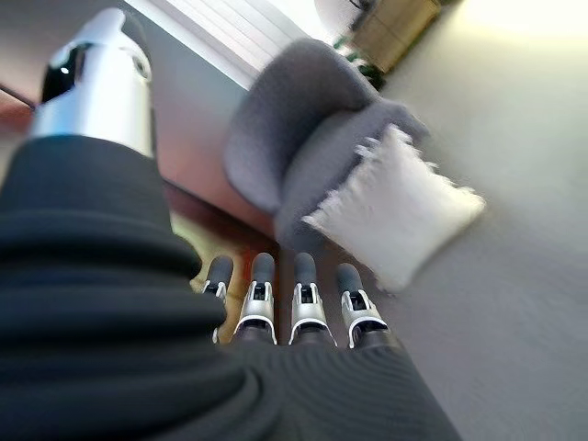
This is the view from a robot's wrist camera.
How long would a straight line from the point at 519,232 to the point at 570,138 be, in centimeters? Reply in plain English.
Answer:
The direct distance between the point at 519,232 and the point at 570,138 works out to 31.4 centimeters.
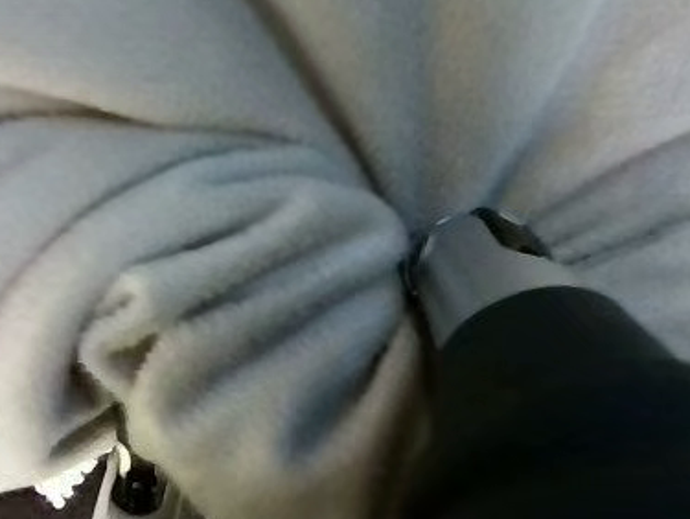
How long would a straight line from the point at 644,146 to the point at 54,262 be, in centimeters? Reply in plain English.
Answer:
The direct distance between the point at 644,146 and the point at 54,262 works out to 8.9 centimeters.
